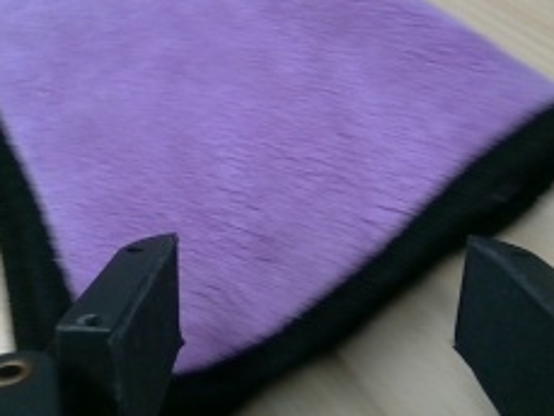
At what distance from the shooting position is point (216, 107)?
0.591ft

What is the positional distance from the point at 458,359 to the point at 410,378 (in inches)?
0.54

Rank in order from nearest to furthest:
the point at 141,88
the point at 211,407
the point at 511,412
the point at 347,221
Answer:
the point at 511,412 < the point at 211,407 < the point at 347,221 < the point at 141,88

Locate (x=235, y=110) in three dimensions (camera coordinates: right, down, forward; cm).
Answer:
(-1.4, -3.3, 17.9)

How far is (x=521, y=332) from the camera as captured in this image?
79mm

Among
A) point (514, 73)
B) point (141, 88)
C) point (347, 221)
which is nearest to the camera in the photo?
point (347, 221)

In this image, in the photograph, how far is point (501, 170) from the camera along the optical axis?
134 millimetres

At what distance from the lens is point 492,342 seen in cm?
8.7

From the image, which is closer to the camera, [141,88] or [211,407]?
[211,407]

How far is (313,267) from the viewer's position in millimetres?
139

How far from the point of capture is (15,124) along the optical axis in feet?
0.593

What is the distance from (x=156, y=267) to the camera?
8.4 cm

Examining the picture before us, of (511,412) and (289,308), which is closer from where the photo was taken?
(511,412)

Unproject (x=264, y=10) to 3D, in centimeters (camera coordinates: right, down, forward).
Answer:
(-0.5, -7.6, 20.7)

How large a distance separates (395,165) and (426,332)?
0.160 ft

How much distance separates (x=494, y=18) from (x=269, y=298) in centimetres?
16.1

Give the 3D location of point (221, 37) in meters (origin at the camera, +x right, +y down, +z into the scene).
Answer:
(-0.021, -0.064, 0.201)

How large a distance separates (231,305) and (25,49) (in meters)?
0.141

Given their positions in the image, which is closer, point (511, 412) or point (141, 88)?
point (511, 412)

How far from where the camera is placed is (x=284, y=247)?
5.68 inches

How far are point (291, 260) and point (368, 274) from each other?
22 mm

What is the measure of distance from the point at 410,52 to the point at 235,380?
12.4 centimetres

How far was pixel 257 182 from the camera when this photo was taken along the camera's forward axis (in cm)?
15.9
